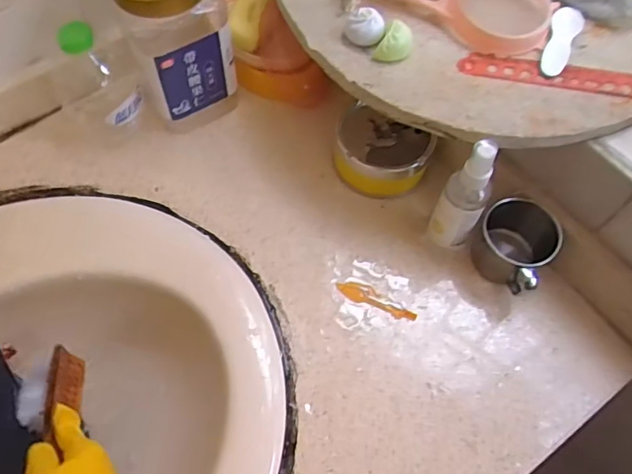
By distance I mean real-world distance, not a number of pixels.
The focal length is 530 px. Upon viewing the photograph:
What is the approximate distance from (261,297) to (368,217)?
140 mm

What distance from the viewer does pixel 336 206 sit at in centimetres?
55.7

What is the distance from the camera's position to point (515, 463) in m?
0.45

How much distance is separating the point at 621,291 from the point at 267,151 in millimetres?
369

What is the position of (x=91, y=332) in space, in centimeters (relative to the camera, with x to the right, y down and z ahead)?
(-24.5, 10.4, 56.5)

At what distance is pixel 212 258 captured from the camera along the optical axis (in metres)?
0.51

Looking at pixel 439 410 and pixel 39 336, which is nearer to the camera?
pixel 439 410

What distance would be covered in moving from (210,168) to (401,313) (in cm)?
25.3

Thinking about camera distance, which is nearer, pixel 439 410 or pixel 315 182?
pixel 439 410

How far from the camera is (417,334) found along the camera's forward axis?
494 millimetres

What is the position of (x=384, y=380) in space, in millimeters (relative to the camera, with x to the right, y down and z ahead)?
(60, 127, 472)

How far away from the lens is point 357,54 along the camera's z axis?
1.504 ft

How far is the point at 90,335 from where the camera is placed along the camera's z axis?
56.5 centimetres

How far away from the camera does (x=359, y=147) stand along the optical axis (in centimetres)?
54.4

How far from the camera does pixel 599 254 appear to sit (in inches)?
19.58

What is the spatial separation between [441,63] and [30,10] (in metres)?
0.40

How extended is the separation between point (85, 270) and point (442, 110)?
0.35 m

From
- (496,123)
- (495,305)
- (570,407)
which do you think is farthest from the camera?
(495,305)

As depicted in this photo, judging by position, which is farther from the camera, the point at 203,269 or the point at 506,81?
the point at 203,269

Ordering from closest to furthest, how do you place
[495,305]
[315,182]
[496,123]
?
[496,123] < [495,305] < [315,182]

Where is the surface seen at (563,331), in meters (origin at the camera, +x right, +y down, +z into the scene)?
(0.227, 0.086, 0.499)

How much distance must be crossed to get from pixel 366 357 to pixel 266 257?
0.14 metres

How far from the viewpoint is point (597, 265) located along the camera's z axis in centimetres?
50.4
